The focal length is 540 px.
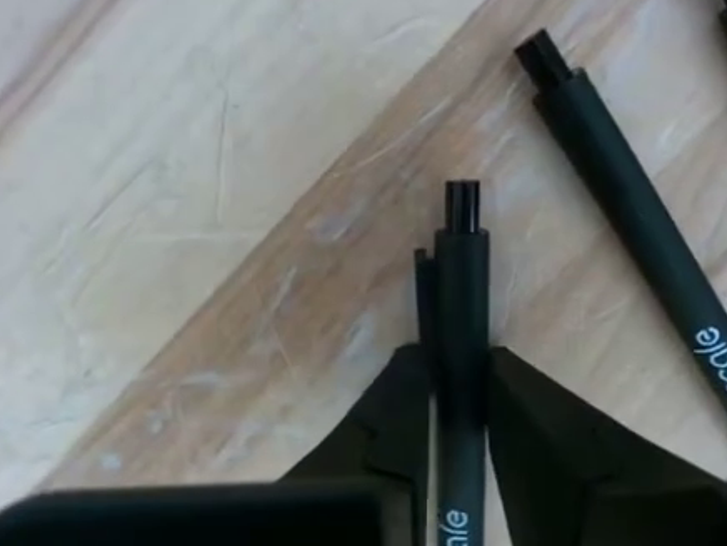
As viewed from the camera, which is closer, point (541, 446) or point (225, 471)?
point (541, 446)

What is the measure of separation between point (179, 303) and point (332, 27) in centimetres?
4.9

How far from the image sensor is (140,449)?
97 mm

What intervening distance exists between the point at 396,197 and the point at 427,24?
0.026 metres

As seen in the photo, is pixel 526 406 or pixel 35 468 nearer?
pixel 526 406

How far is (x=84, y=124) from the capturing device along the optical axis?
82mm

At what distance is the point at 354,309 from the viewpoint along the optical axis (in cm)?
8.9

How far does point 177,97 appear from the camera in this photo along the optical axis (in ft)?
0.265

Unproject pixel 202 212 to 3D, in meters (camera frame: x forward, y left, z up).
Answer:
(0.085, 0.025, 0.009)

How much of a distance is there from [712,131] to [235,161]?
75 millimetres

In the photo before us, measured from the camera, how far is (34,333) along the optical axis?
9.1 centimetres

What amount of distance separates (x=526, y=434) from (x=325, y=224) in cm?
4.3

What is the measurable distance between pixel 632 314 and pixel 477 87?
46mm

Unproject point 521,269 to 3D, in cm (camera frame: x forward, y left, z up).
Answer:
(8.7, -2.6, 0.1)

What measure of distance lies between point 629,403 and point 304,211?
6.7 cm

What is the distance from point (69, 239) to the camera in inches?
3.41

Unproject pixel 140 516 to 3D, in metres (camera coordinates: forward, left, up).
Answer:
(0.037, 0.015, -0.016)

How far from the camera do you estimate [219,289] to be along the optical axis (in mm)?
89

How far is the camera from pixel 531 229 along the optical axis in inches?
3.37

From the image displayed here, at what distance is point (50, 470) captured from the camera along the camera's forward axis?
98 mm
